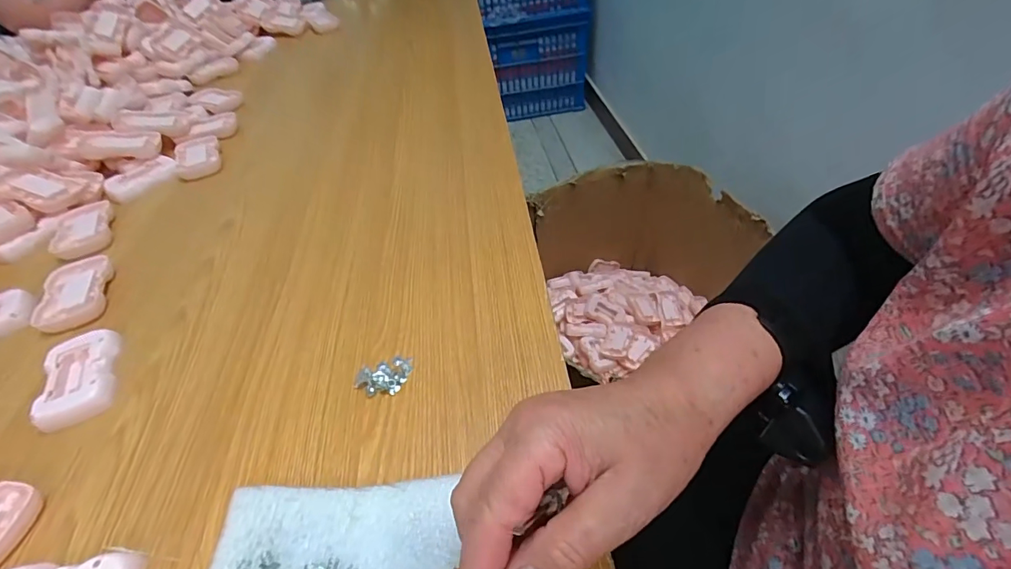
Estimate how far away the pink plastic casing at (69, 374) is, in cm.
38.2
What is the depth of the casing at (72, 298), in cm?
45.5
